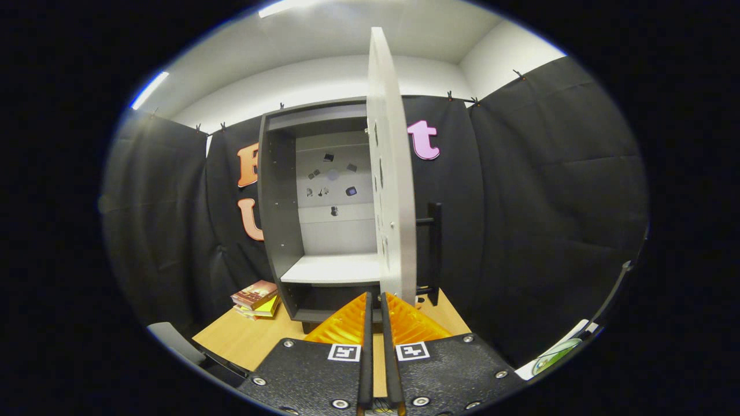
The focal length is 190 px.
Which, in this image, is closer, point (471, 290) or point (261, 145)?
point (261, 145)

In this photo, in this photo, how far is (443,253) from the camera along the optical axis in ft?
3.306

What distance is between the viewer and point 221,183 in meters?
0.960

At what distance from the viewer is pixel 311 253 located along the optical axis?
81.8cm

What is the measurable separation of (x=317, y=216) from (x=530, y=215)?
106.3cm

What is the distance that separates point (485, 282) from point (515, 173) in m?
0.794

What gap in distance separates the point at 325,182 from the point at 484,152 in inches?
37.72

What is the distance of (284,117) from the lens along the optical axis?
1.674ft

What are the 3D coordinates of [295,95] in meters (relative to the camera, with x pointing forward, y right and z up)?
(1.058, -0.606, 1.052)

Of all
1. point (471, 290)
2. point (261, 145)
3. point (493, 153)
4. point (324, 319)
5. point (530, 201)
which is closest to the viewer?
point (261, 145)

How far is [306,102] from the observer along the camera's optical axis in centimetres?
106.3

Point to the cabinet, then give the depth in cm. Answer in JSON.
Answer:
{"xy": [283, 231], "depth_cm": 63.3}

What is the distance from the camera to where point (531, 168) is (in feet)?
2.275

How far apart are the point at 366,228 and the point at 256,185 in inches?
29.41

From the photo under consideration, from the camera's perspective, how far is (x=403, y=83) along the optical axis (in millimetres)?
1021

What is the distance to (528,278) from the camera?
715 millimetres

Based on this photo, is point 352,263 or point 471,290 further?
point 471,290

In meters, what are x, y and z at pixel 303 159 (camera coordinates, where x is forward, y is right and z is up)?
(0.790, -0.325, 0.296)

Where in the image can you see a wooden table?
(243, 341)
